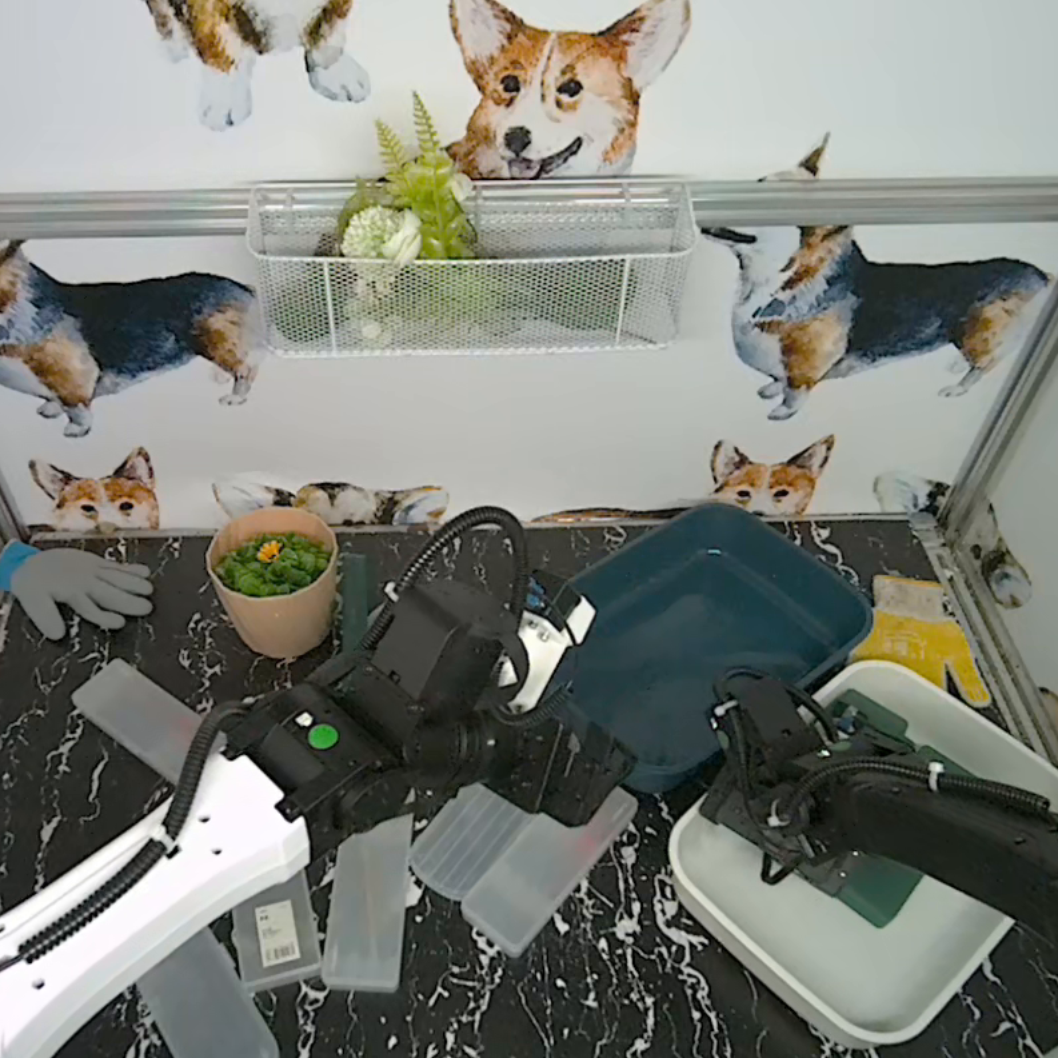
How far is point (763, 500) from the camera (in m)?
1.27
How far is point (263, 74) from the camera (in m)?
0.87
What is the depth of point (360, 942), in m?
0.89
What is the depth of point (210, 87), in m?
0.88
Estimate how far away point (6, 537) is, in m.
1.24
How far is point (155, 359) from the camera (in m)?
1.10
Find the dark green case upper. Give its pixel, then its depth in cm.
(360, 553), 122.1 cm
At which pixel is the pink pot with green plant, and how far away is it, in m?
(275, 570), 1.033 m
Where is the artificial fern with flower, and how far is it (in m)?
(403, 236), 0.832 m
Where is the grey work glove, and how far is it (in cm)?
(54, 582), 118.6 cm
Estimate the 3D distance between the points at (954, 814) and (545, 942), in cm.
42.2
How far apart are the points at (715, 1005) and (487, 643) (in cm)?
49.9
